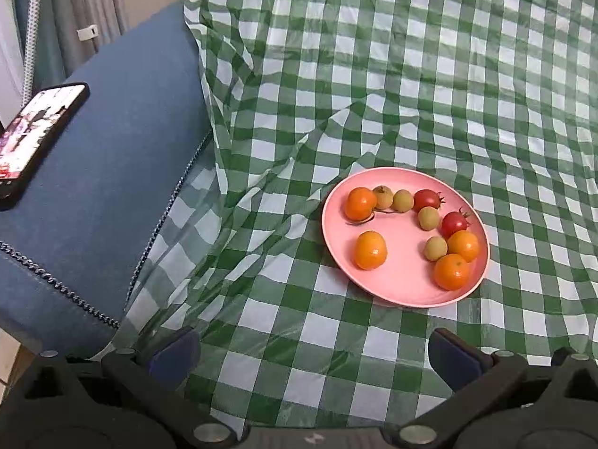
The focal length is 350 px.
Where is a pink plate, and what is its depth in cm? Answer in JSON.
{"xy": [402, 280], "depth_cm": 36.3}
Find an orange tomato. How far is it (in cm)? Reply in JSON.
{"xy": [371, 252], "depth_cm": 35.3}
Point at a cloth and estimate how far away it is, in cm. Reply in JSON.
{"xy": [513, 67], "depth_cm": 52.0}
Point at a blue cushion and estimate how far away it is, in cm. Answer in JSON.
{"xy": [91, 208], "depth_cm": 23.8}
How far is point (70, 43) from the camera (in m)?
0.544
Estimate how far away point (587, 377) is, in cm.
7.0
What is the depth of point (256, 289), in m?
0.344
